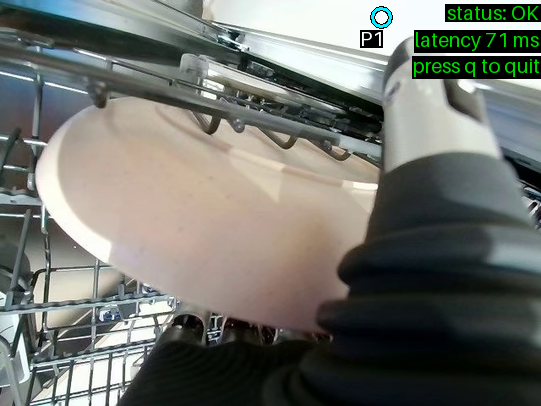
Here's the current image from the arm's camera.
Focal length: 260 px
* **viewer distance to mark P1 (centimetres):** 18
